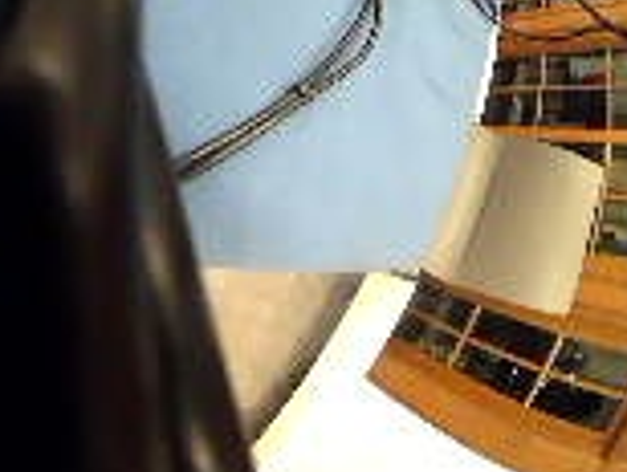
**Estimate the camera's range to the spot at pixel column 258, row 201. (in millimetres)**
~165 mm

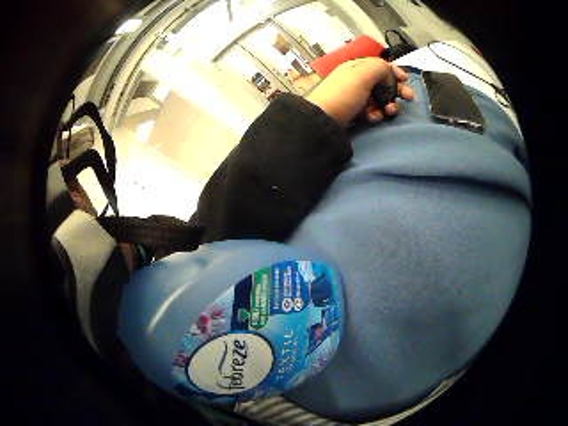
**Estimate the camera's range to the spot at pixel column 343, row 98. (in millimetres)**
~125 mm

